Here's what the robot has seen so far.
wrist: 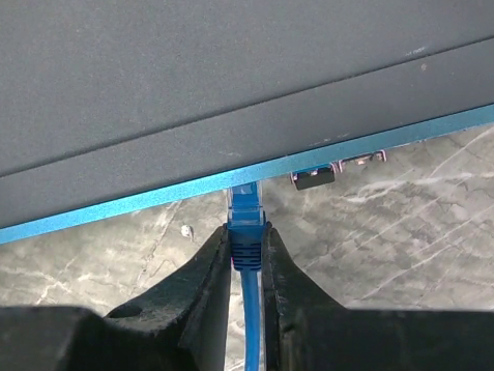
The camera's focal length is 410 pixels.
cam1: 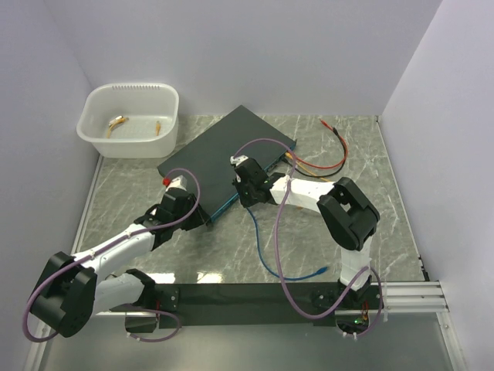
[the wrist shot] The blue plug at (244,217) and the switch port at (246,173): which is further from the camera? The blue plug sits farther back.
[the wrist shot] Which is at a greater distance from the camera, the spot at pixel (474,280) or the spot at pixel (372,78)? The spot at pixel (474,280) is the more distant one.
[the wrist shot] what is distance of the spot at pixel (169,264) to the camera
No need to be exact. Roughly 17 cm from the viewpoint.
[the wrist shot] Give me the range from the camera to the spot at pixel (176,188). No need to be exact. Estimated at 12 cm.
